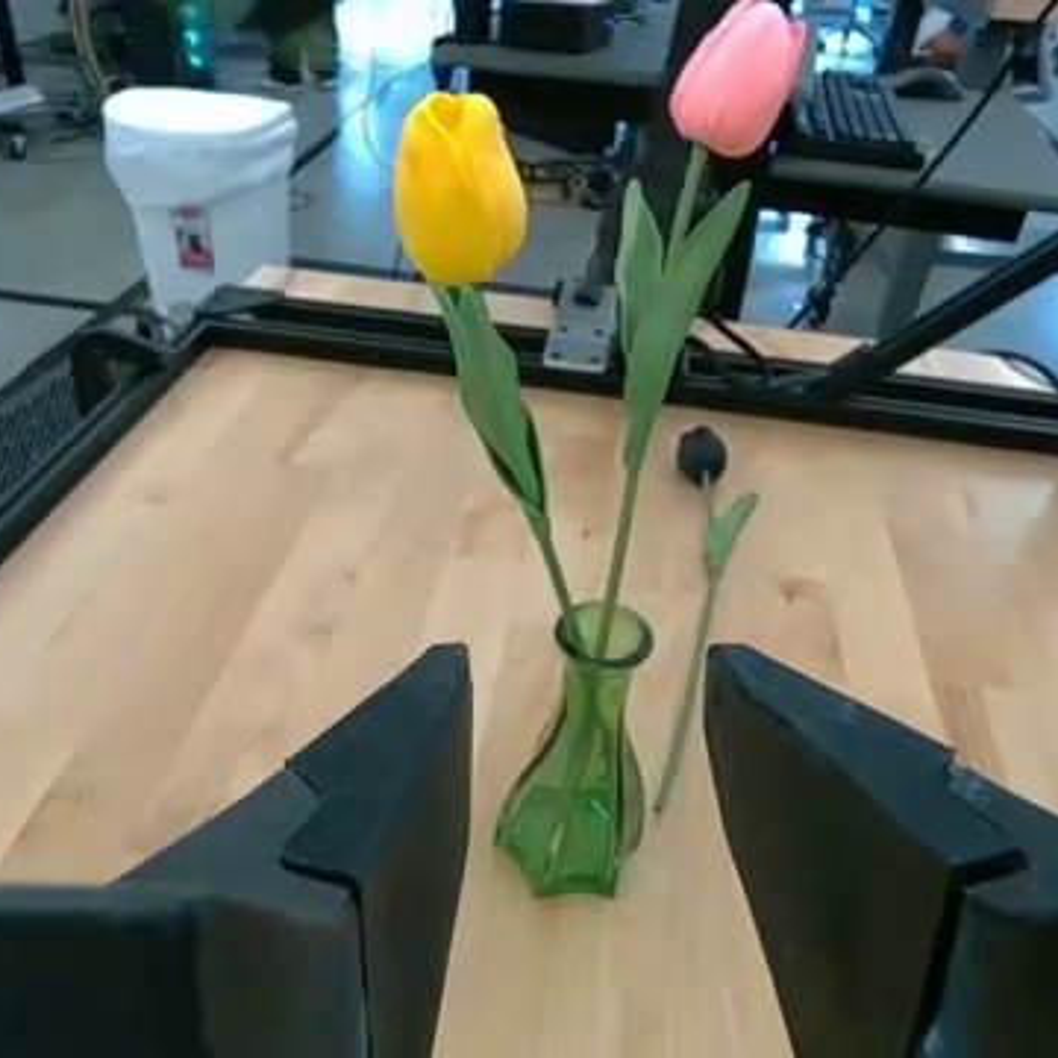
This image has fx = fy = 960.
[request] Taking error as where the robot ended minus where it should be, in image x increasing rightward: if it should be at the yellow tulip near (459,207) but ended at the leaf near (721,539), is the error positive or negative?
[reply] Positive.
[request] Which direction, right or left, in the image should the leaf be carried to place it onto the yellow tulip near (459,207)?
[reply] Left.
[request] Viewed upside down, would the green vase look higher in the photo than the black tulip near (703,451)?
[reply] Yes.
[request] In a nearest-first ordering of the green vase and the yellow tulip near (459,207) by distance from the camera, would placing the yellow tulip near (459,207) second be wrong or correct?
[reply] Wrong.
